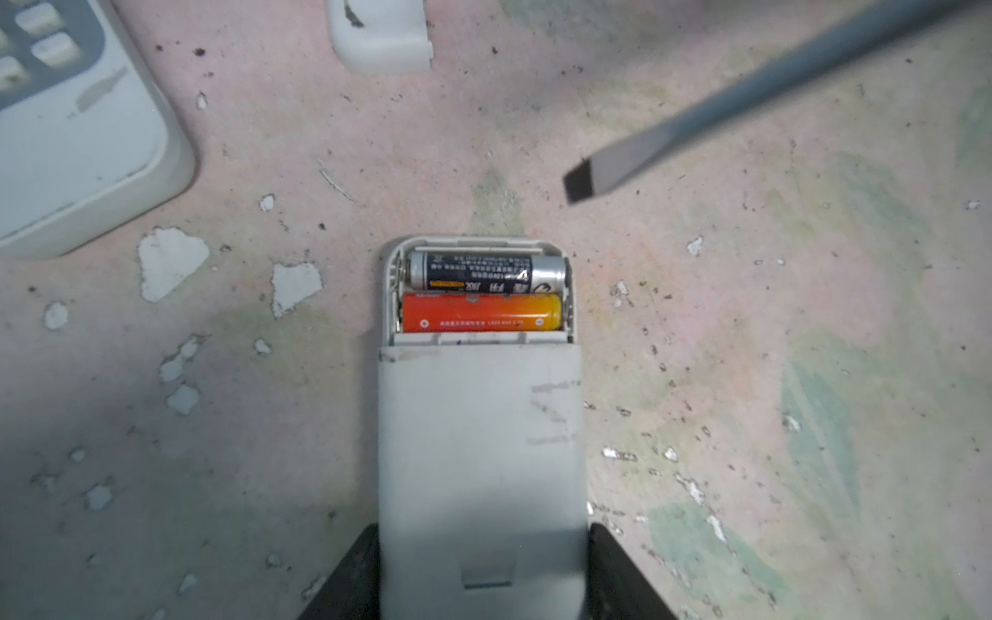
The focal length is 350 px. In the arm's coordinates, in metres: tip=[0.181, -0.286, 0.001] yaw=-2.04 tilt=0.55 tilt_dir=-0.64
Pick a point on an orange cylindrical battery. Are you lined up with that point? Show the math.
Orange cylindrical battery: pixel (432, 313)
Where the gripper would land: (479, 540)
Error right in the picture ≈ -0.013 m
Error up in the picture ≈ 0.056 m
Picture right, in the arm's axes = (cos(yaw), sin(yaw)) = (cos(-2.04), sin(-2.04)) = (-0.452, -0.892)
Picture up, in the arm's axes = (-sin(yaw), cos(yaw)) = (0.892, -0.452)
Move = error right × picture right + error up × picture up = -0.013 × (-0.452, -0.892) + 0.056 × (0.892, -0.452) = (0.056, -0.014) m
Target = tip + move = (0.181, -0.286) + (0.056, -0.014) = (0.237, -0.300) m
Distance to move = √(0.056² + (-0.014)²) = 0.058 m
Lined up (within 0.02 m)? 0.058 ≥ 0.02, so no
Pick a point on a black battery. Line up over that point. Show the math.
Black battery: pixel (494, 274)
Where the gripper would land: (479, 540)
Error right in the picture ≈ 0.003 m
Error up in the picture ≈ 0.065 m
Picture right, in the arm's axes = (cos(yaw), sin(yaw)) = (cos(-2.04), sin(-2.04)) = (-0.452, -0.892)
Picture up, in the arm's axes = (-sin(yaw), cos(yaw)) = (0.892, -0.452)
Move = error right × picture right + error up × picture up = 0.003 × (-0.452, -0.892) + 0.065 × (0.892, -0.452) = (0.057, -0.032) m
Target = tip + move = (0.181, -0.286) + (0.057, -0.032) = (0.238, -0.318) m
Distance to move = √(0.057² + (-0.032)²) = 0.065 m
Lined up before the move (within 0.02 m)? 0.065 ≥ 0.02, so no
